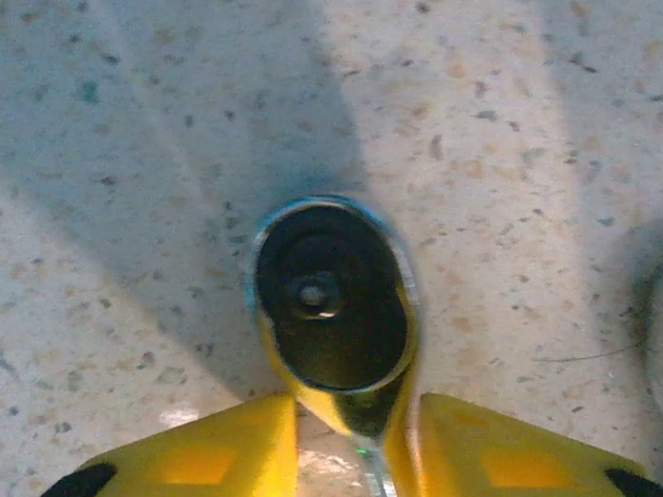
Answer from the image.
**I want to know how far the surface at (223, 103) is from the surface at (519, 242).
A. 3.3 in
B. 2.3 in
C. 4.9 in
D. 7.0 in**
B. 2.3 in

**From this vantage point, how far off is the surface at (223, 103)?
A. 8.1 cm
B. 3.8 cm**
A. 8.1 cm

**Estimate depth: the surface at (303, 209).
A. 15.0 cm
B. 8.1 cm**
B. 8.1 cm

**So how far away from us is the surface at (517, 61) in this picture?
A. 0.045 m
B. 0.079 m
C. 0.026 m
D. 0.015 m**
B. 0.079 m

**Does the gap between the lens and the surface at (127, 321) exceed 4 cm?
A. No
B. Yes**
B. Yes

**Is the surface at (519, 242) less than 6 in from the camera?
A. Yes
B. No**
A. Yes

